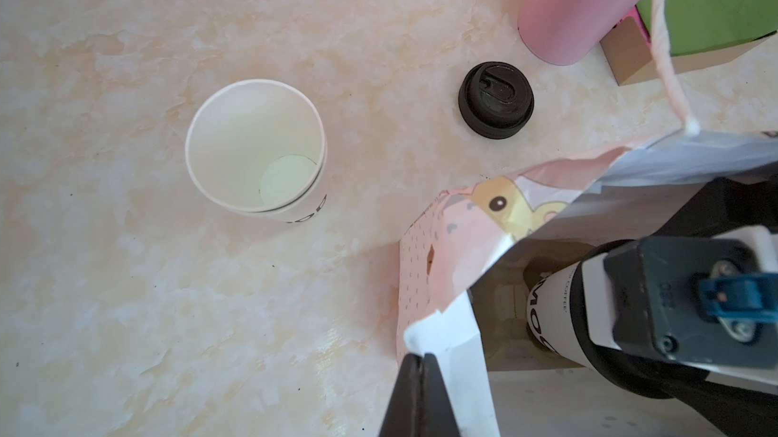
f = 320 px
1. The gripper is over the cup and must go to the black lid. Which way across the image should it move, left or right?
right
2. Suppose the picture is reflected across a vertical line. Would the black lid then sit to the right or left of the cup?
left
